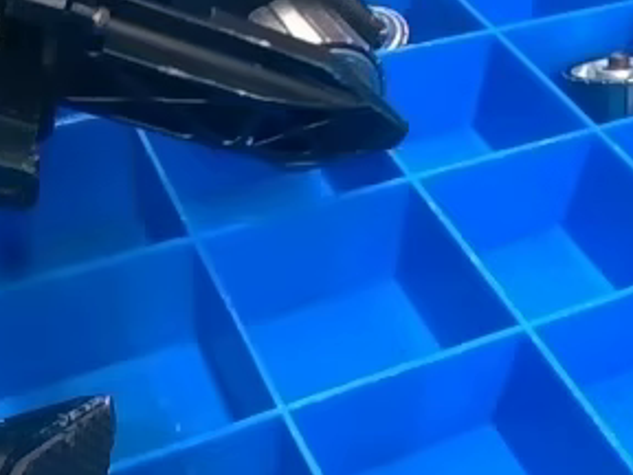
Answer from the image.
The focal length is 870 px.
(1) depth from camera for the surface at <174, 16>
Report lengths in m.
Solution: Approx. 0.163 m
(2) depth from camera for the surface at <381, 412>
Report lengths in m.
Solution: Approx. 0.182 m
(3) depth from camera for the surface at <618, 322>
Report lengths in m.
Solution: Approx. 0.206 m
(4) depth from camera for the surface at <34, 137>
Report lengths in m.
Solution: Approx. 0.152 m
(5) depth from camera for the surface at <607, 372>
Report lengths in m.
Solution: Approx. 0.221 m
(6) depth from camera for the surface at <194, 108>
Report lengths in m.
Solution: Approx. 0.172 m
